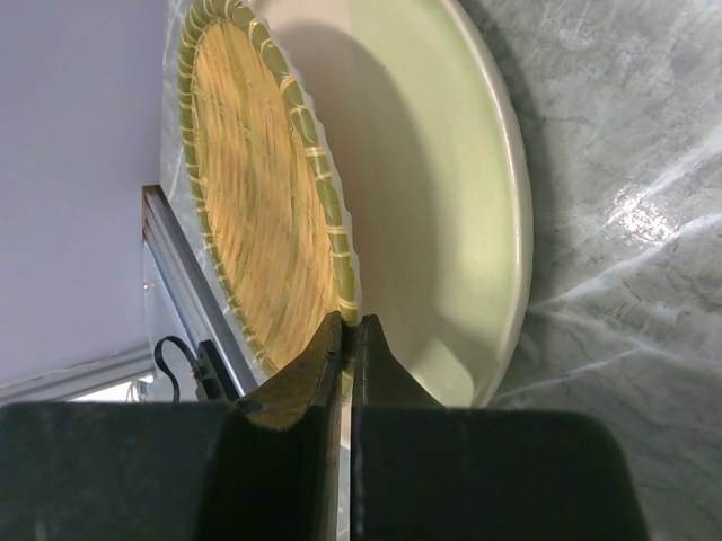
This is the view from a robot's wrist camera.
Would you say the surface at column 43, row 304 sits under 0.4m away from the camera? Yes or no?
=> no
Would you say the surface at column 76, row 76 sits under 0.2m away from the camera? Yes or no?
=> no
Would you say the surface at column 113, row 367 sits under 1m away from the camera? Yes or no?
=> yes
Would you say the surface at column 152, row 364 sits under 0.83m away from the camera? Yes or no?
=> yes
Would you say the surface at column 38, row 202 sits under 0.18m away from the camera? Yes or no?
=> no
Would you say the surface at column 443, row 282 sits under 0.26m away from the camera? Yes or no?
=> yes
